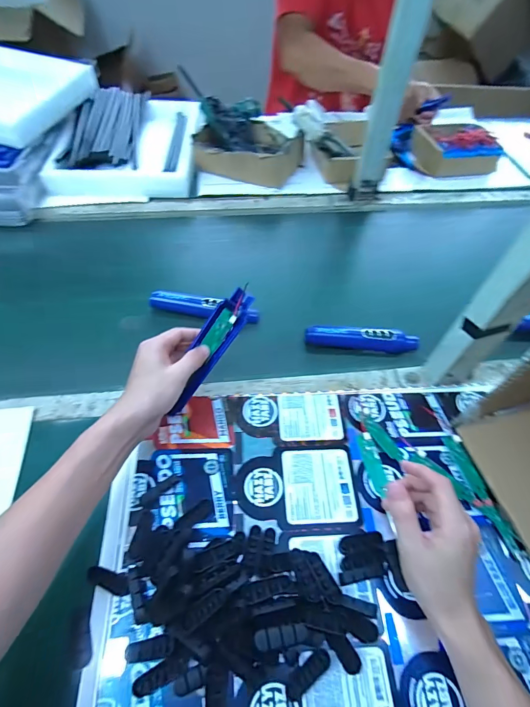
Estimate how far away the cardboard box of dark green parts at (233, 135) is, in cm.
82.2
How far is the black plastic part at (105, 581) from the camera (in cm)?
36.4
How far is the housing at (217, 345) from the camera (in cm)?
43.7
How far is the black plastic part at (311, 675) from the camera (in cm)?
32.6
